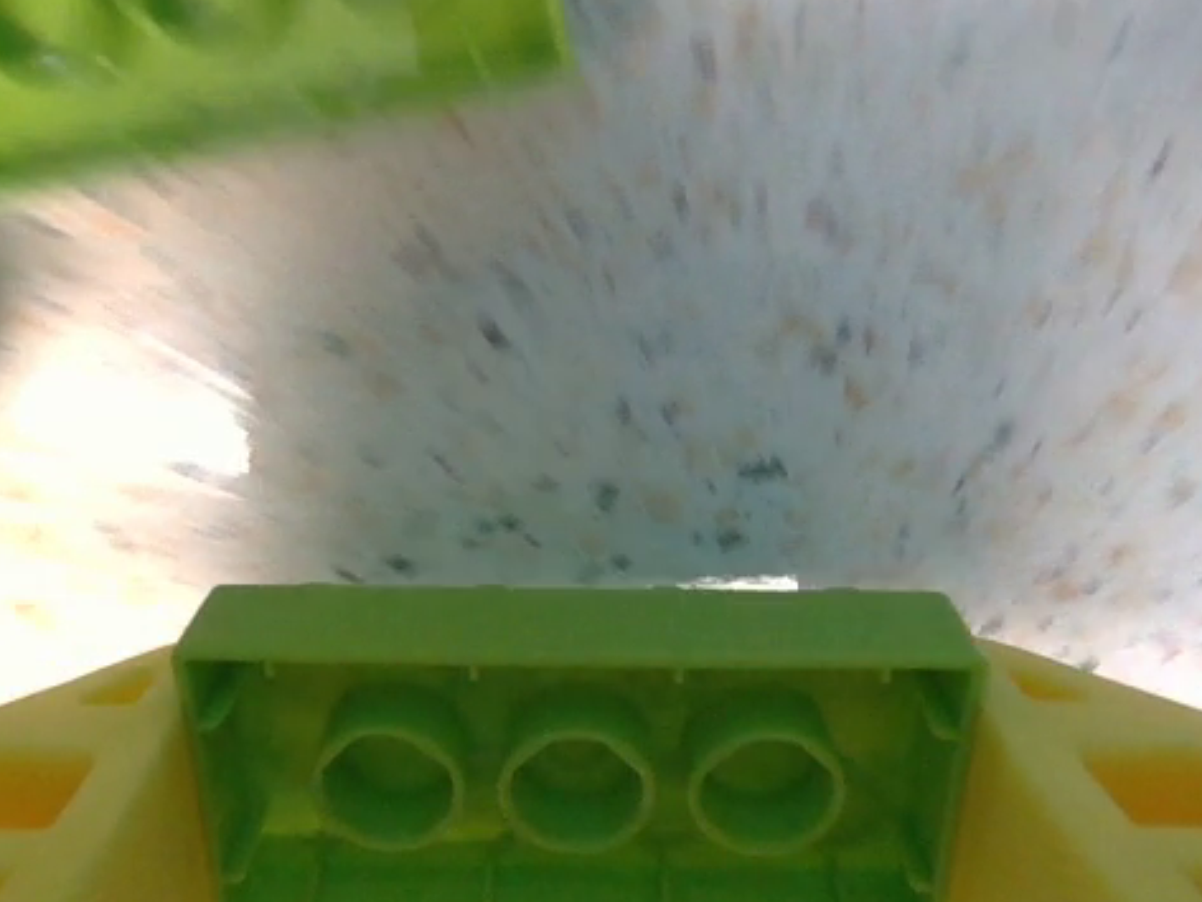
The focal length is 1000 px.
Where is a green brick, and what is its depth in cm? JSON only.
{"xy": [438, 758], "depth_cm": 8.1}
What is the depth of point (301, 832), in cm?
8.9
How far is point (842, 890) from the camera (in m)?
0.086
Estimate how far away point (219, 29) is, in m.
0.090
